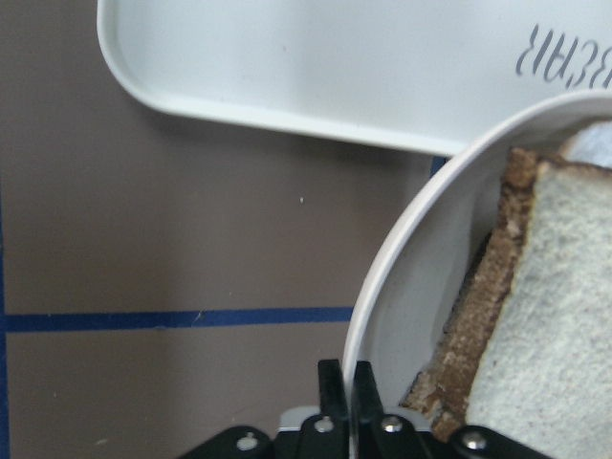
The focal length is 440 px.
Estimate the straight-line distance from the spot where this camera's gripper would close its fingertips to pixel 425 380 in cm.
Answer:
3.4

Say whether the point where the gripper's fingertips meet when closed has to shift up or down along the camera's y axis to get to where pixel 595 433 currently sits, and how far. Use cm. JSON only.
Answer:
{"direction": "down", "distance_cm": 2.6}

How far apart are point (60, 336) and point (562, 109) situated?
0.258 metres

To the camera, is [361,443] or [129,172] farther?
[129,172]

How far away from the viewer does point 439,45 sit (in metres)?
0.265

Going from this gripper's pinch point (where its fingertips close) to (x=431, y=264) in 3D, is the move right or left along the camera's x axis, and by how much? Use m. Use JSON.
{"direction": "right", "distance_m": 0.034}

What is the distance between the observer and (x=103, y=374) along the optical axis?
24.9 cm

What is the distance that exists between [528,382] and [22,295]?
0.782ft

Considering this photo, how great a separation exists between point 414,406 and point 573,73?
10.17 inches

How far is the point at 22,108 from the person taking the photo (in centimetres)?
20.9

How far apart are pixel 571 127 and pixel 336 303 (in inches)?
6.59

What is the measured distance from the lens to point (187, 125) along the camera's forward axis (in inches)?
9.17

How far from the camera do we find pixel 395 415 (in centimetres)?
11.9

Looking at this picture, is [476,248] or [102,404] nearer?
[476,248]

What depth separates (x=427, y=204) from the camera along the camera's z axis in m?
0.146

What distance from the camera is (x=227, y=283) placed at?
260 millimetres

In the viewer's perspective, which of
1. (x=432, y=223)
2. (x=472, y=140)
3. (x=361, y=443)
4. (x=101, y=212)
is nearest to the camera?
(x=361, y=443)

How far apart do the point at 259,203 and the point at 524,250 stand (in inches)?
5.79

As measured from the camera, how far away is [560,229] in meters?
0.150

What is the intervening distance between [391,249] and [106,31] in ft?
0.566

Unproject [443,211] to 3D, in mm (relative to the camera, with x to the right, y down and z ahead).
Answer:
(49, -7, 162)

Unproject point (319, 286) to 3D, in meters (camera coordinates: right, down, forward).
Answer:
(0.007, 0.035, 0.278)

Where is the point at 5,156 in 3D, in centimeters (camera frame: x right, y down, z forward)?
(-14.5, -3.6, 21.2)

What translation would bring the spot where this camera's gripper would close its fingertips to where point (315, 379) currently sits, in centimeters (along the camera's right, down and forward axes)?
(-0.8, 4.0, 13.2)

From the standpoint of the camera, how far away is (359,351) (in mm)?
153

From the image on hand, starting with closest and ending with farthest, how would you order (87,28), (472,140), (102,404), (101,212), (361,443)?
1. (361,443)
2. (87,28)
3. (101,212)
4. (102,404)
5. (472,140)
